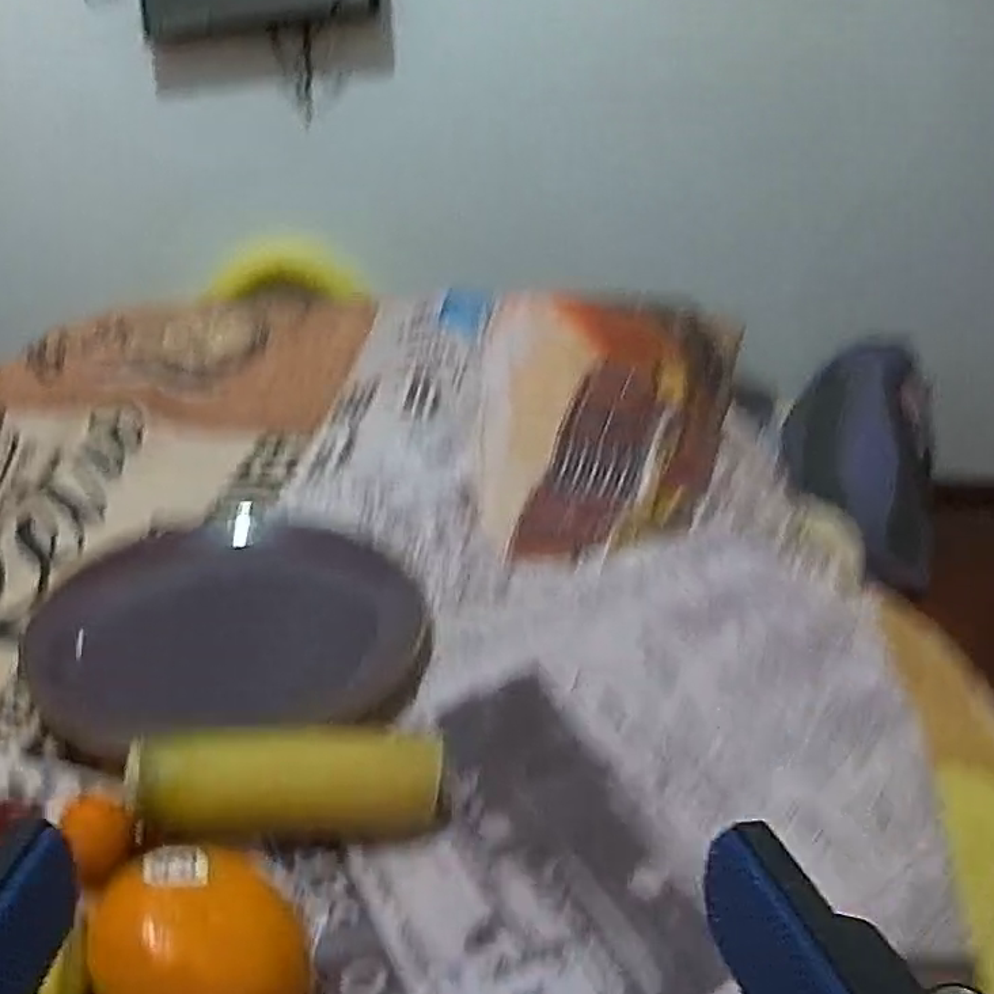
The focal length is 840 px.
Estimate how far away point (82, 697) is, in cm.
36.1
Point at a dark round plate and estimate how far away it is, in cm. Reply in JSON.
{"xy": [247, 621], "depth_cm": 41.6}
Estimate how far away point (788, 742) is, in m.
0.325
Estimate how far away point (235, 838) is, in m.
0.304
